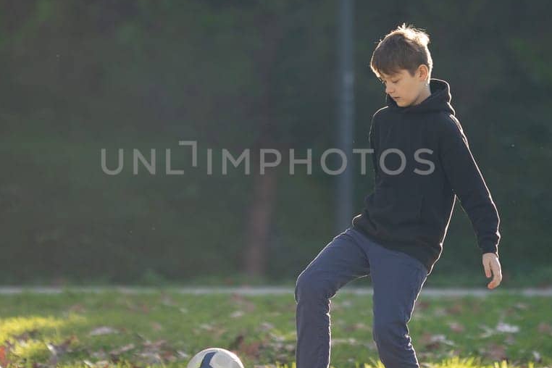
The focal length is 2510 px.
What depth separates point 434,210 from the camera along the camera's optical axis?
10.5 m

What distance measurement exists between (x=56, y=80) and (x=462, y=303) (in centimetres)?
1306

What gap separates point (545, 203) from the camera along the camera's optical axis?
34552 millimetres

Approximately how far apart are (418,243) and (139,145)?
24607mm

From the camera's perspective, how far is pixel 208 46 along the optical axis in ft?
109

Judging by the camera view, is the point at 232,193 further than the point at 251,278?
Yes

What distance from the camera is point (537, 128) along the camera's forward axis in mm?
34697

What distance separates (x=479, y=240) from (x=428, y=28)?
22430 mm

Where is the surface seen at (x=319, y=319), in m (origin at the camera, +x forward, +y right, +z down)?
(10.59, 0.18, 0.57)

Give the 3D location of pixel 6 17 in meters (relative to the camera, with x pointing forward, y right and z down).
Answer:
(33.15, -3.56, -2.20)

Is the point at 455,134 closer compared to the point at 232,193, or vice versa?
the point at 455,134

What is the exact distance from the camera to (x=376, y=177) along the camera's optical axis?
10.9 metres

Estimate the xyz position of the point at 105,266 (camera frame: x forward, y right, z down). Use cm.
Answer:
(3332, -226, 109)

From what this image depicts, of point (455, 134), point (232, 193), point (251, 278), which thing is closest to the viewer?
point (455, 134)

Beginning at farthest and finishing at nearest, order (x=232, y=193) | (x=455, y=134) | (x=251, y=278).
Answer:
(x=232, y=193) > (x=251, y=278) > (x=455, y=134)

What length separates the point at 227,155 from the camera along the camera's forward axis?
34901 mm

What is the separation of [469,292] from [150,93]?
9.46 m

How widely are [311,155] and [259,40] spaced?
2028mm

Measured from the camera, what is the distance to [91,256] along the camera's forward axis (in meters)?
33.6

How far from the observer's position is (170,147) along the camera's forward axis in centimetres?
3499

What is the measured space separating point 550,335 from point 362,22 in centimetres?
1566

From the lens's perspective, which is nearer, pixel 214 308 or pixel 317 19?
pixel 214 308

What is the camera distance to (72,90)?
34.5 meters
